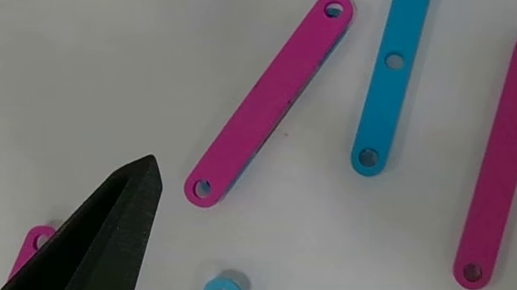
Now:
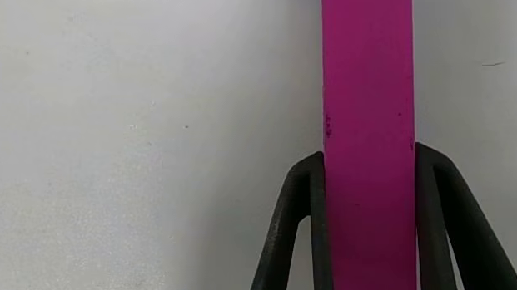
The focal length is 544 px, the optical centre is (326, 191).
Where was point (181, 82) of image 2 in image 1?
[164, 73]
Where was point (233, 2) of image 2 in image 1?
[188, 38]
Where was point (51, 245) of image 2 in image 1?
[105, 143]
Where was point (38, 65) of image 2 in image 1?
[105, 66]
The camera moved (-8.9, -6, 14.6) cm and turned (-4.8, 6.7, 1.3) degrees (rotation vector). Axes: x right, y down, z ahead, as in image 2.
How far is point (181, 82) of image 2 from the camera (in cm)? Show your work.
Same point in image 1: (164, 73)
Lens distortion: small
Without the rotation = (164, 73) rotated by (4.8, -6.7, -1.3) degrees = (84, 23)
Shift in x = 84 − 181 = -97 px
Pixels from centre = 84 − 326 = -242 px
Depth = (focal length × move right − pixels from centre × move ahead) / shift = (544 × (-8.9) − (-242) × 14.6) / (-97) = (-4841.6 − (-3533.2)) / (-97) = -1308.4 / (-97) = 13.5 cm
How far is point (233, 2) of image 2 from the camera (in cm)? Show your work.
Same point in image 1: (188, 38)
Lens distortion: small
Without the rotation = (188, 38) rotated by (4.8, -6.7, -1.3) degrees = (109, -15)
Shift in x = 109 − 233 = -124 px
Pixels from centre = 109 − 326 = -217 px
Depth = (focal length × move right − pixels from centre × move ahead) / shift = (544 × (-8.9) − (-217) × 14.6) / (-124) = (-4841.6 − (-3168.2)) / (-124) = -1673.4 / (-124) = 13.5 cm
